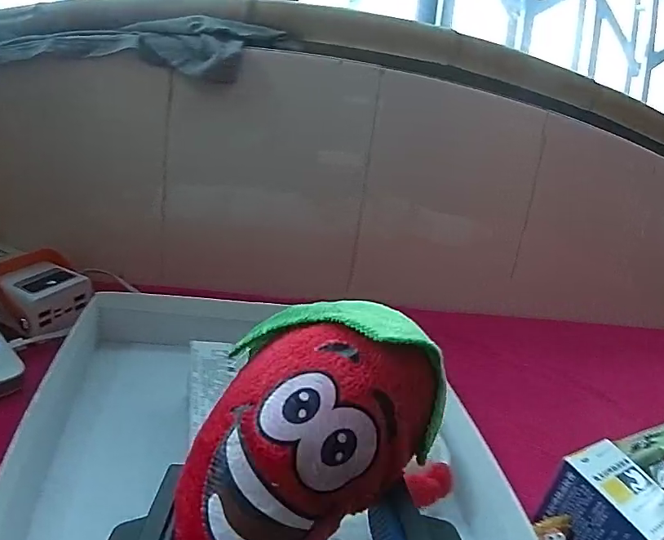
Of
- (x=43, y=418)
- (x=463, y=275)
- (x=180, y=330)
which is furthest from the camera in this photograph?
(x=463, y=275)

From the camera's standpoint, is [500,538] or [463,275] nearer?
[500,538]

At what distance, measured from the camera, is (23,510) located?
7.52 inches

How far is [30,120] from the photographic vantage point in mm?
409

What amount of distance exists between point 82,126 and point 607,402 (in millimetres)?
565

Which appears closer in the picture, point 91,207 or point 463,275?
point 91,207

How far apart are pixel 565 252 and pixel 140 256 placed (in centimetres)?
48.8

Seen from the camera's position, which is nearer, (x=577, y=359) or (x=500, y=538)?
(x=500, y=538)

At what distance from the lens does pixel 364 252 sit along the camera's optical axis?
524 millimetres

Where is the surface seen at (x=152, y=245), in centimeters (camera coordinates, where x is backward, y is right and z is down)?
(-47.8, -17.8, -2.8)

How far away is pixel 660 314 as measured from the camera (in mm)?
641

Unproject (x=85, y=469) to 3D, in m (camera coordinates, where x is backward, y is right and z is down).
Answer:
(-0.241, -0.139, 0.109)

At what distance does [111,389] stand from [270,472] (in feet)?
0.917

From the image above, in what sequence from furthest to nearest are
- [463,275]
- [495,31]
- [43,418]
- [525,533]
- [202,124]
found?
[495,31]
[463,275]
[202,124]
[43,418]
[525,533]

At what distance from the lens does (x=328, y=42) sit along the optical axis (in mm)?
473

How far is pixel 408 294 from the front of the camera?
55.0 cm

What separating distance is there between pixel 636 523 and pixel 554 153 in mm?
425

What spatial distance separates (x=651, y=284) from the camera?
61.8 centimetres

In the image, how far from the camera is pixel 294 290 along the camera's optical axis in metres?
0.523

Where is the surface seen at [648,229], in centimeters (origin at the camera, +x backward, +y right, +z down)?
(-58.7, 43.3, -7.0)

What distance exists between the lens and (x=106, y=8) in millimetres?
407

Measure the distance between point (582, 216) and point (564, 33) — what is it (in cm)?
37.7

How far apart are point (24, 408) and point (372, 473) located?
28.5 centimetres
